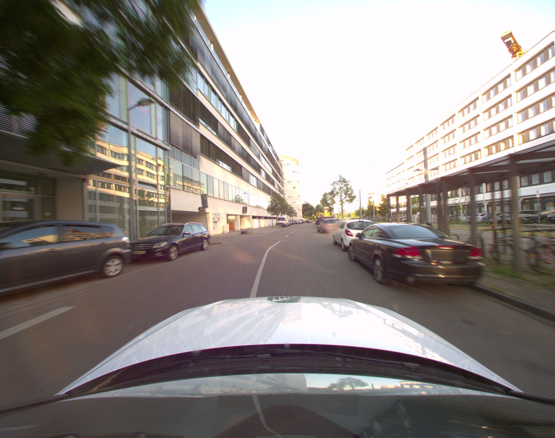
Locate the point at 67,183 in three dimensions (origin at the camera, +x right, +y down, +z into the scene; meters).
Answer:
(-10.15, -1.61, 9.84)

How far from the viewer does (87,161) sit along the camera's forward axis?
4.98m

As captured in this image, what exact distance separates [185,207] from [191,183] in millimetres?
2374

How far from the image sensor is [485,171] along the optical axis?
232 inches

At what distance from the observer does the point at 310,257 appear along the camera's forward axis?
8.42m

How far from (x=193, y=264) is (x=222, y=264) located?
110 cm

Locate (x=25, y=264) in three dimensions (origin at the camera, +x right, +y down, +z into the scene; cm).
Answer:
(-500, 90, 405)

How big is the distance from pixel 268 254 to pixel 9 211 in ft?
34.0

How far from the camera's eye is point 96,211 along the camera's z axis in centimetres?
1017

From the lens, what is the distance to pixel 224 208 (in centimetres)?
2551

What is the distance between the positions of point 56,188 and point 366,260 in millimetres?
13858

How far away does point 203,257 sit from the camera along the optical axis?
890 cm

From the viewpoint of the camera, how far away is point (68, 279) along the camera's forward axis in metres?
4.81

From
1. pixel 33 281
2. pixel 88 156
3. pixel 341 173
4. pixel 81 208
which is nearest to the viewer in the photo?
pixel 33 281

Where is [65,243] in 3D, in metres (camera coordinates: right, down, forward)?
(-4.97, 0.58, 4.77)

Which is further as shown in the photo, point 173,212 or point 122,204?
point 173,212

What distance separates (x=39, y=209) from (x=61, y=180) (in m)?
1.62

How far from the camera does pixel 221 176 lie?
24.6 m

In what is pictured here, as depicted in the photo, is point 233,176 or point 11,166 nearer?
point 11,166

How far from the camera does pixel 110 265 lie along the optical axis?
227 inches

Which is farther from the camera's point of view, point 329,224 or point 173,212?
point 329,224

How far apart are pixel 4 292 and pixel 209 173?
62.2ft

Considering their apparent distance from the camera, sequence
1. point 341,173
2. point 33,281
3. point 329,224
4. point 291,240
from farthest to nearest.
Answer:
point 341,173, point 329,224, point 291,240, point 33,281
